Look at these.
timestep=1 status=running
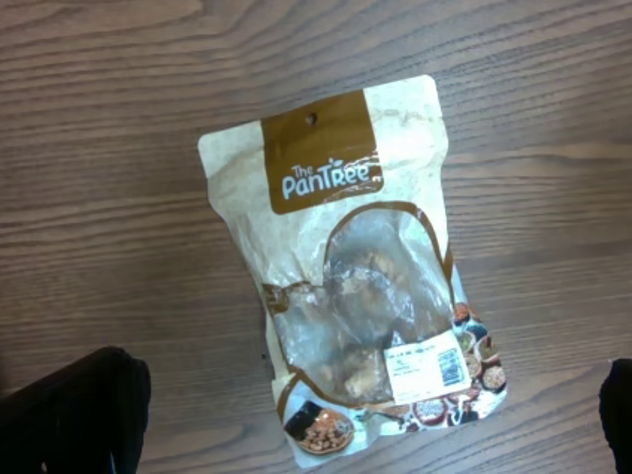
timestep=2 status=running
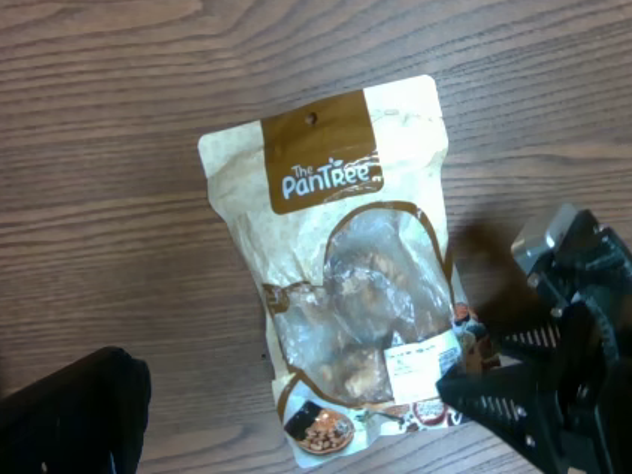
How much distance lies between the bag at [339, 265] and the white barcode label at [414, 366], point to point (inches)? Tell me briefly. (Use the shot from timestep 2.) They're about 3.1 inches apart.
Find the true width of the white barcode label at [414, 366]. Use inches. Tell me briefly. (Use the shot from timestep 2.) 1.8 inches, roughly.
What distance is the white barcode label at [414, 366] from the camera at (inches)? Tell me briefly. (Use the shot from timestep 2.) Looks like 11.8 inches.
